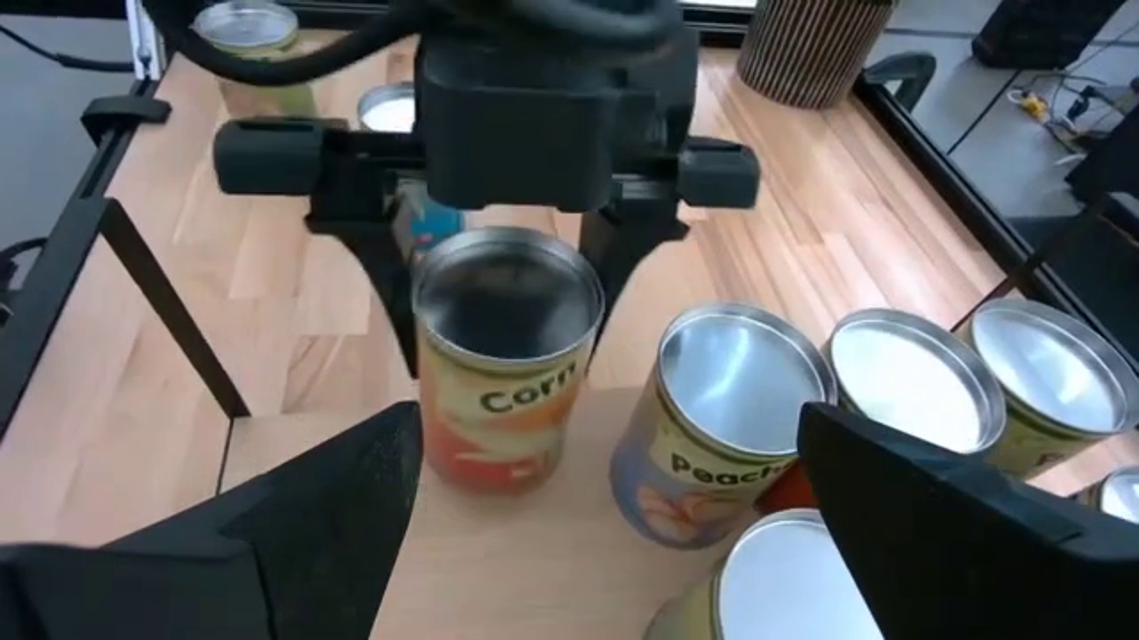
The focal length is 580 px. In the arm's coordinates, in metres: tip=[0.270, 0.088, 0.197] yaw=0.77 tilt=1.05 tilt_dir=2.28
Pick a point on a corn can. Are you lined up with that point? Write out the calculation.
Corn can: at (1070, 383)
Spot straight below the gripper: (547, 626)
Error right in the picture ~ 0.205 m
Error up in the picture ~ 0.075 m
Picture right, in the arm's axes = (cos(yaw), sin(yaw)) = (cos(0.77), sin(0.77)) = (0.718, 0.696)
Picture up, in the arm's axes = (-sin(yaw), cos(yaw)) = (-0.696, 0.718)
Move = error right * picture right + error up * picture up = 0.205 * (0.718, 0.696) + 0.075 * (-0.696, 0.718) = (0.095, 0.197) m
New position = tip + move = (0.270, 0.088) + (0.095, 0.197) = (0.365, 0.285) m
Distance to move = sqrt(0.095**2 + 0.197**2) = 0.219 m
Lined up (within 0.02 m)? 0.219 >= 0.02, so no
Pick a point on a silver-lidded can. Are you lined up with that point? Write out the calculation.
Silver-lidded can: at (776, 592)
Spot straight below the gripper: (547, 626)
Error right in the picture ~ 0.060 m
Error up in the picture ~ -0.009 m (measured in the arm's xy plane; from this camera angle, the point appears above the landing spot)
Picture right, in the arm's axes = (cos(yaw), sin(yaw)) = (cos(0.77), sin(0.77)) = (0.718, 0.696)
Picture up, in the arm's axes = (-sin(yaw), cos(yaw)) = (-0.696, 0.718)
Move = error right * picture right + error up * picture up = 0.060 * (0.718, 0.696) + (-0.009) * (-0.696, 0.718) = (0.049, 0.035) m
New position = tip + move = (0.270, 0.088) + (0.049, 0.035) = (0.319, 0.123) m
Distance to move = sqrt(0.049**2 + 0.035**2) = 0.060 m
Lined up (within 0.02 m)? 0.060 >= 0.02, so no
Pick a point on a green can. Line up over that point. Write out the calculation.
Green can: at (251, 27)
Spot straight below the gripper: (547, 626)
Error right in the picture ~ -0.224 m
Error up in the picture ~ 0.371 m
Picture right, in the arm's axes = (cos(yaw), sin(yaw)) = (cos(0.77), sin(0.77)) = (0.718, 0.696)
Picture up, in the arm's axes = (-sin(yaw), cos(yaw)) = (-0.696, 0.718)
Move = error right * picture right + error up * picture up = -0.224 * (0.718, 0.696) + 0.371 * (-0.696, 0.718) = (-0.419, 0.110) m
New position = tip + move = (0.270, 0.088) + (-0.419, 0.110) = (-0.149, 0.198) m
Distance to move = sqrt((-0.419)**2 + 0.110**2) = 0.433 m
Lined up to begin with (within 0.02 m)? 0.433 >= 0.02, so no
